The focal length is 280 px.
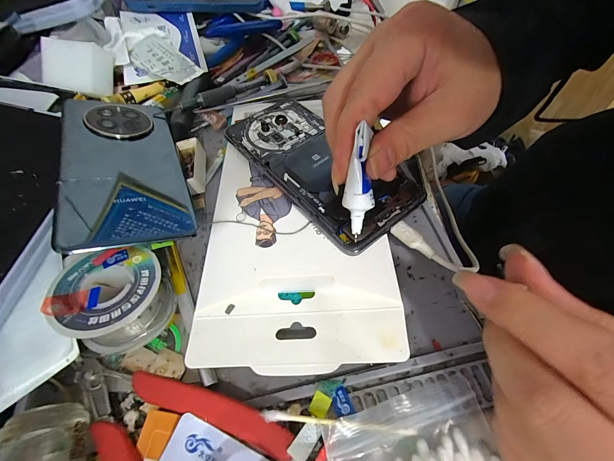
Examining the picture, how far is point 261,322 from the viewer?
0.526 feet

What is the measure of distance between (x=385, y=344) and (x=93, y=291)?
155mm

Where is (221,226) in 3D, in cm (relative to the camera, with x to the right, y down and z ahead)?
(-6.0, -0.2, 19.6)

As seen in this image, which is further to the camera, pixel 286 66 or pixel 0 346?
pixel 286 66

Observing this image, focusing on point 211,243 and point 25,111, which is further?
point 25,111

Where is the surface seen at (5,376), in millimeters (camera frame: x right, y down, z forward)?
(-148, 72, 138)

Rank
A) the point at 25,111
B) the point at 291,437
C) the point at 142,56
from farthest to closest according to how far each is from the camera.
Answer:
the point at 142,56 > the point at 25,111 > the point at 291,437

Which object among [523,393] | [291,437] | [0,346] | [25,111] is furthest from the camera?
[25,111]

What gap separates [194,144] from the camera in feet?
0.779

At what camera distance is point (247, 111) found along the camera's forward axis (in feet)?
0.889

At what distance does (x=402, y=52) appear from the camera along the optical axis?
138 millimetres

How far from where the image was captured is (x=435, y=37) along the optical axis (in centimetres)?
13.8

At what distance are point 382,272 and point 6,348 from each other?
20.6 cm

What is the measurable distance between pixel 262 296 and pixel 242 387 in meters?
0.048

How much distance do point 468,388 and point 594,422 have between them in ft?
0.194

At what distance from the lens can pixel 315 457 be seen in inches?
4.85

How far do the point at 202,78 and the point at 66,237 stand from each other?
210 mm

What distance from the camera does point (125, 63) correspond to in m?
0.285

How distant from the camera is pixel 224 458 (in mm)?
128

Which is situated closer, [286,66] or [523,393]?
[523,393]

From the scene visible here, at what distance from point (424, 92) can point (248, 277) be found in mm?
148

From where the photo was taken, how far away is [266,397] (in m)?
0.144

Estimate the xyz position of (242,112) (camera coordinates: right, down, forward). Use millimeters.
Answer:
(-62, -114, 270)
